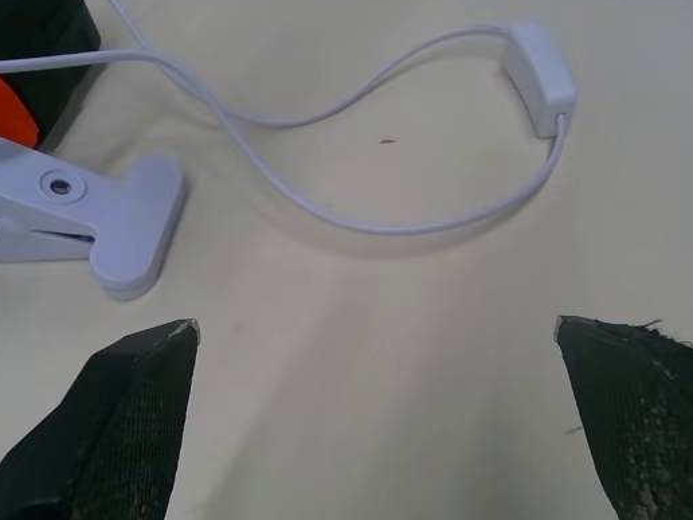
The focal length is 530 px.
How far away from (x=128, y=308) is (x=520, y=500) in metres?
0.165

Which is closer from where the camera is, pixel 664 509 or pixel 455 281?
pixel 664 509

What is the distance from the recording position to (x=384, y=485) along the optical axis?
0.153m

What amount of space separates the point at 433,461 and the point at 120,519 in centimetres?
10.8

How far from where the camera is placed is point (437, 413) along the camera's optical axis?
0.166m

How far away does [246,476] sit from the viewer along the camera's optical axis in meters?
0.162

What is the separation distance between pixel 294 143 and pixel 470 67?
99mm

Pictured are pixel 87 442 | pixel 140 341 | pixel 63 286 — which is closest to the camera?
pixel 87 442

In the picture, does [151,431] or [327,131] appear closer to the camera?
[151,431]

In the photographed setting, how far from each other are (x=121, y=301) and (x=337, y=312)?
9.3 cm

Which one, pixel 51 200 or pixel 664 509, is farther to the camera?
pixel 51 200

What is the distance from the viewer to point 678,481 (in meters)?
0.067

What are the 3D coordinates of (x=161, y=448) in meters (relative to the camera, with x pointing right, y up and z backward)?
(-0.028, -0.029, -0.080)

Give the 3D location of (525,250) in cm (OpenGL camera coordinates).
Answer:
(6.9, 0.3, -20.5)

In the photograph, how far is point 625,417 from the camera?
0.079 m

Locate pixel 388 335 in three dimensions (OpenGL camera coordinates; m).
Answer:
(0.015, -0.027, -0.191)

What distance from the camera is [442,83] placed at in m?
0.272

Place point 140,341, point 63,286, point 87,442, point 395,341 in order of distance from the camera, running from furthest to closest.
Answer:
point 63,286 > point 395,341 > point 140,341 > point 87,442

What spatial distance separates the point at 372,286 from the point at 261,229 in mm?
60

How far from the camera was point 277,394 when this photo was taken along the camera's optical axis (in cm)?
18.2

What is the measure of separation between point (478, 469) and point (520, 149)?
14.7cm

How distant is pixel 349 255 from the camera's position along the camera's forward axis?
215 millimetres

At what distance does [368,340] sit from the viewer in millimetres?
190
